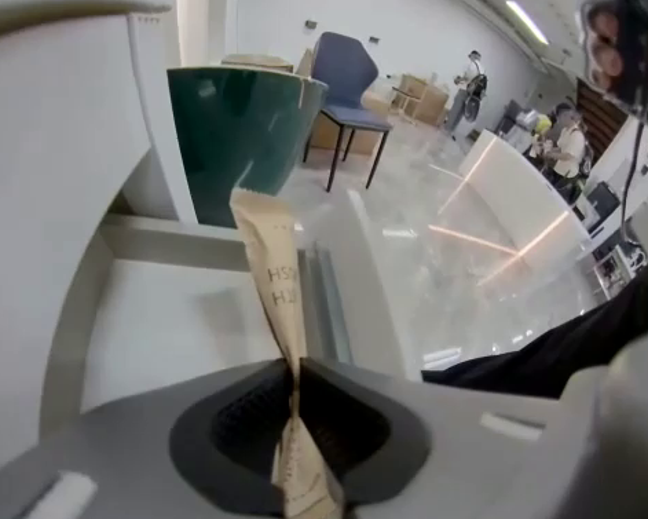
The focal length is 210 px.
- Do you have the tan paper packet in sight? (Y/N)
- Y.
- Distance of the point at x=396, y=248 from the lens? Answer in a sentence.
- In camera coordinates, the point at x=396, y=248 has a depth of 1102 millimeters.
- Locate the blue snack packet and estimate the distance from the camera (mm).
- I can't tell, because I don't see any blue snack packet.
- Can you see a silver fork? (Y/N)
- N.
